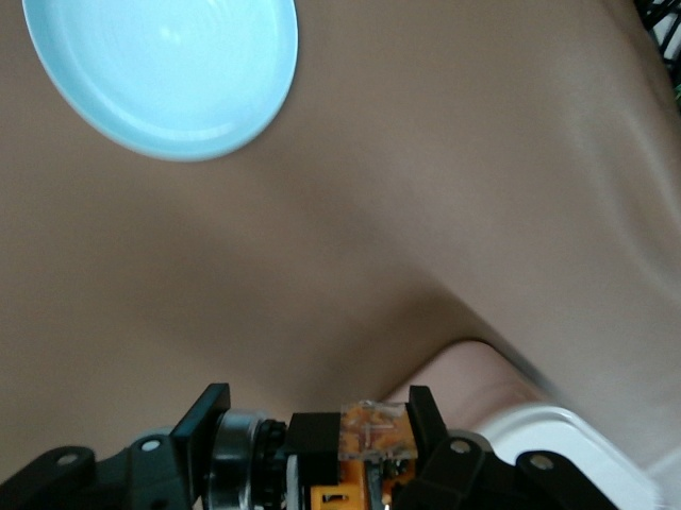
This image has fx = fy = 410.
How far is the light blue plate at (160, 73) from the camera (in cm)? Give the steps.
Actual size ≈ 17.5 cm
Edge pixels: (52, 80), (292, 80)
Size in pixels = 292 − 52 = 240 px
Distance from the camera = focal length × actual size / size in pixels = 410 × 17.5 / 240 = 29.9 cm
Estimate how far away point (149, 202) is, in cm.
36.7
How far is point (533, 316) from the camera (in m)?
0.52
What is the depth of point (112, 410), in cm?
46.1
